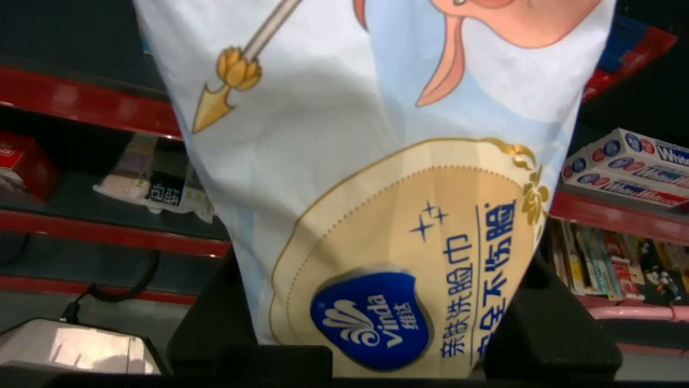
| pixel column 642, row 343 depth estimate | 132.9 cm |
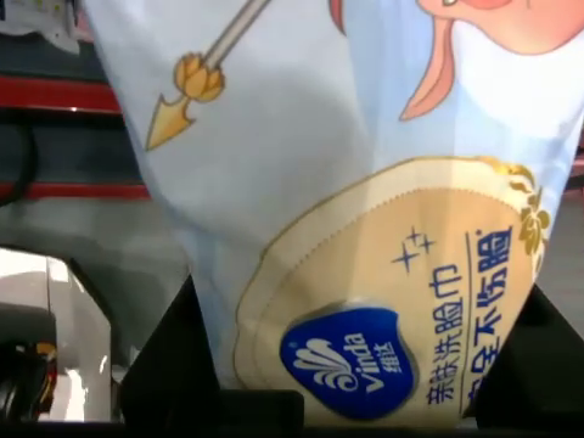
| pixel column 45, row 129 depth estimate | 84.1 cm |
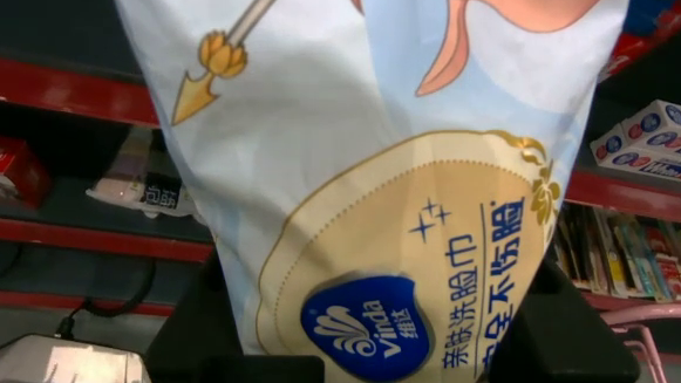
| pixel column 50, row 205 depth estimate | 67.3 cm |
